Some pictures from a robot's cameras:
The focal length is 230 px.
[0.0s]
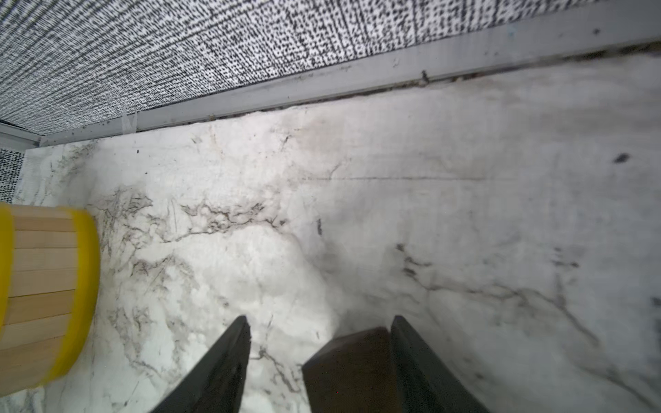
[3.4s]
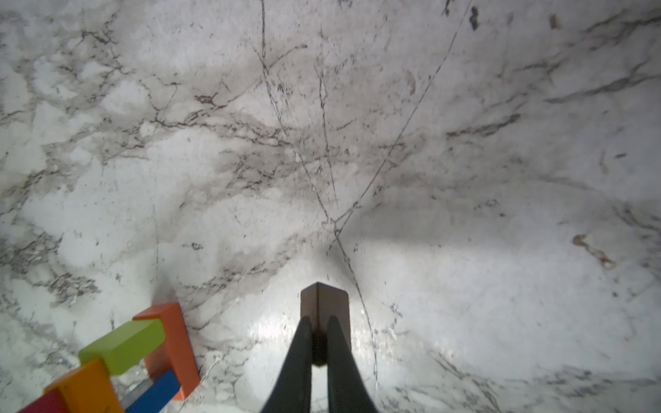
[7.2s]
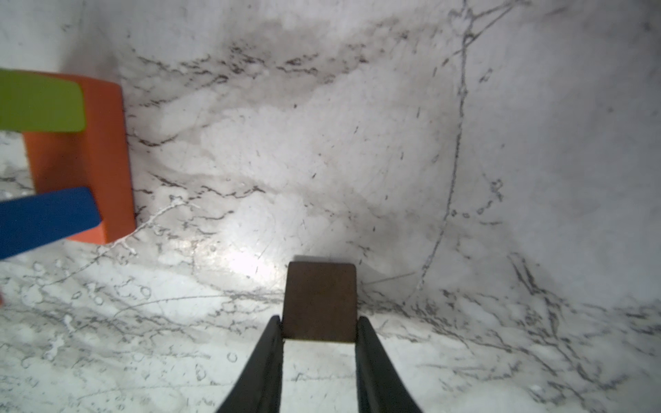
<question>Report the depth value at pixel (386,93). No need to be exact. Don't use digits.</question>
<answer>Eighty-four millimetres.</answer>
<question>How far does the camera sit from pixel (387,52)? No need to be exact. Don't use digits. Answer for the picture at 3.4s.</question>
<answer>One hundred sixteen millimetres.</answer>
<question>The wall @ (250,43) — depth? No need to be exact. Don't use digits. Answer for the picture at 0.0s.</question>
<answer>One hundred fifty-seven millimetres.</answer>
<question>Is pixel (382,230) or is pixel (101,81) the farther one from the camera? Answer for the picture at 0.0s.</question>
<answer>Pixel (101,81).</answer>
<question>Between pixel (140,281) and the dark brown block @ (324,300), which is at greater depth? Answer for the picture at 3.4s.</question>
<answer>Pixel (140,281).</answer>
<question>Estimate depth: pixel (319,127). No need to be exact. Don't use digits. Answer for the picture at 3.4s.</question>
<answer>One hundred twenty-nine millimetres.</answer>
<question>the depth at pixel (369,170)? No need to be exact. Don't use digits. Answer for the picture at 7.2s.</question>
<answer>Ninety-one millimetres.</answer>
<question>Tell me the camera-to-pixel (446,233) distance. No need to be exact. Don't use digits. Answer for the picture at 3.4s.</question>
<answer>One hundred seventeen millimetres.</answer>
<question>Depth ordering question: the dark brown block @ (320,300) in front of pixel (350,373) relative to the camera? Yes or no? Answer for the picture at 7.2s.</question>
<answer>Yes.</answer>
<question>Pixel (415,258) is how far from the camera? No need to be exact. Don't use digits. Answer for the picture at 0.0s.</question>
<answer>Ninety-nine millimetres.</answer>
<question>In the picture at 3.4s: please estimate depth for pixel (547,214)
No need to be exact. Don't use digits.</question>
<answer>One hundred five millimetres.</answer>
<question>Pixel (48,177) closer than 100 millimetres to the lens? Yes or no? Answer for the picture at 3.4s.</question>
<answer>No.</answer>
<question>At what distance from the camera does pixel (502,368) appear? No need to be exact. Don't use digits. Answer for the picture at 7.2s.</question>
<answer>One hundred five millimetres.</answer>
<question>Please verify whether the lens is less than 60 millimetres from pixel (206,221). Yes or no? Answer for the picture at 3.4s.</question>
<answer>No.</answer>
